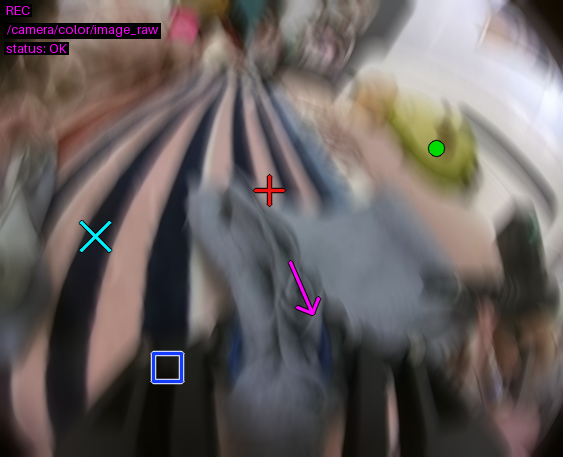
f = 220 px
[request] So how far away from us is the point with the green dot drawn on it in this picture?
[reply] I'd estimate 0.504 m.
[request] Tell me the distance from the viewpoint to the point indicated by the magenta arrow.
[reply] It's 0.089 m away.
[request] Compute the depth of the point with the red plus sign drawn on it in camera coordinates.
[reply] It's 0.279 m away.
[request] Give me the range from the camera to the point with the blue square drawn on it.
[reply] Its depth is about 0.059 m.
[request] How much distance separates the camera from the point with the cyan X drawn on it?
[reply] Looks like 0.127 m.
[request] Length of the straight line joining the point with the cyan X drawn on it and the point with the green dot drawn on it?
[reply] Approximately 0.796 m.
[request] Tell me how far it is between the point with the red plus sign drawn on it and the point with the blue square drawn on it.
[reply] Looks like 0.246 m.
